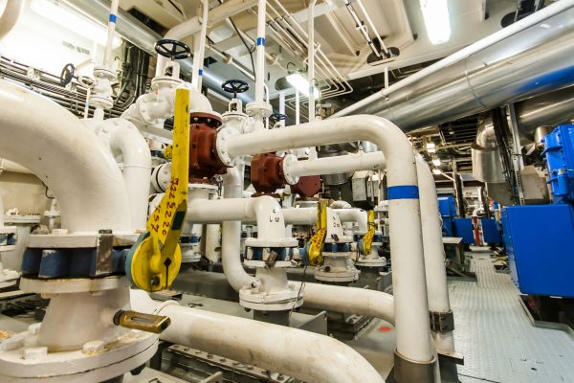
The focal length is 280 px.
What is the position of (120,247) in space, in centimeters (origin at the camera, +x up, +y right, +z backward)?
(-10, -30, -51)

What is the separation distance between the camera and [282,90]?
3.58 metres

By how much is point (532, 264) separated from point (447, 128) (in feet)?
8.80

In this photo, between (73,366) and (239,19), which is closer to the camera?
(73,366)

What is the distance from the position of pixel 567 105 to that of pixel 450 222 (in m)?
3.14

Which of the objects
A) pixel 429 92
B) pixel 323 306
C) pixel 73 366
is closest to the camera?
pixel 73 366

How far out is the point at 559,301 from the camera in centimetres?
192

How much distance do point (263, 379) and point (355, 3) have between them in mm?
2979

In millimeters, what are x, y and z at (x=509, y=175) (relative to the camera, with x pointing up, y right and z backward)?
(153, 2159, -2697)

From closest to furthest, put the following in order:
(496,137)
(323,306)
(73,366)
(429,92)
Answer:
(73,366) < (323,306) < (429,92) < (496,137)

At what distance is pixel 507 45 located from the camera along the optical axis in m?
1.94

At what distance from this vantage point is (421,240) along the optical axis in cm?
90

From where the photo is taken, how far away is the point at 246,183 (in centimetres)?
453

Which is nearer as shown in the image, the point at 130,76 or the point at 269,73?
the point at 130,76

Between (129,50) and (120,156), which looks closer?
(120,156)

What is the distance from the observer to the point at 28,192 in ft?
6.72

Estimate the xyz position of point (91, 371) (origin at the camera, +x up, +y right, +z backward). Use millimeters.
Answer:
(-294, -320, -455)

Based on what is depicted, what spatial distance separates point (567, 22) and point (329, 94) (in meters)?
2.19

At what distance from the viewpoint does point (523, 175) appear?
96.6 inches

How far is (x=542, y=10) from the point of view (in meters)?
1.81

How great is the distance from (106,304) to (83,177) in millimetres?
238

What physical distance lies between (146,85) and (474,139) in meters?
4.80

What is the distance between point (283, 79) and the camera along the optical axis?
11.7 ft
